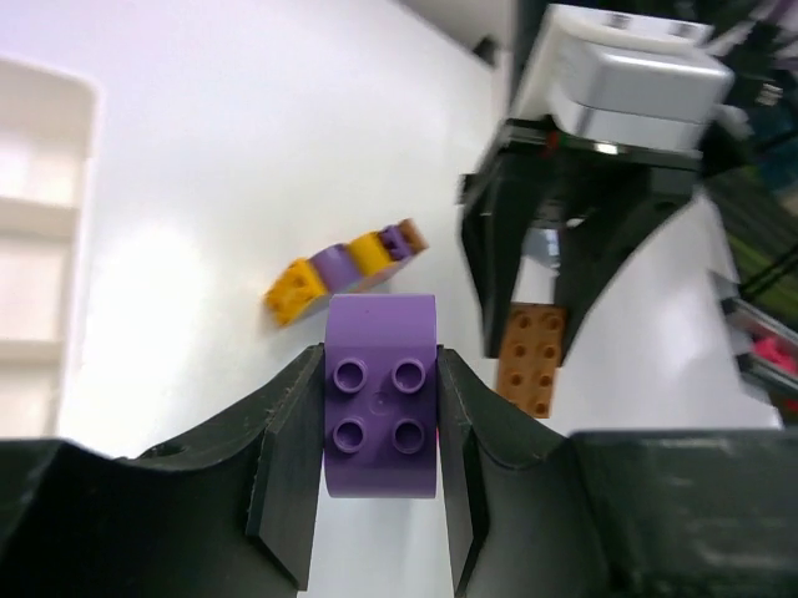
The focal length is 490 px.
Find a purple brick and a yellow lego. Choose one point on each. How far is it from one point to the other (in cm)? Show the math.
Purple brick: at (380, 343), depth ≈ 13.6 cm
Yellow lego: at (297, 289), depth ≈ 35.4 cm
Offset across the image ≈ 7.3 cm
Depth offset = 35.4 - 13.6 = 21.8 cm
Straight-line distance = √(offset across the image² + depth offset²) = √(7.3² + 21.8²) = 23.0 cm
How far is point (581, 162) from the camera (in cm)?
19.9
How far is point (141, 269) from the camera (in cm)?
34.5
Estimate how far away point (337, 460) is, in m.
0.14
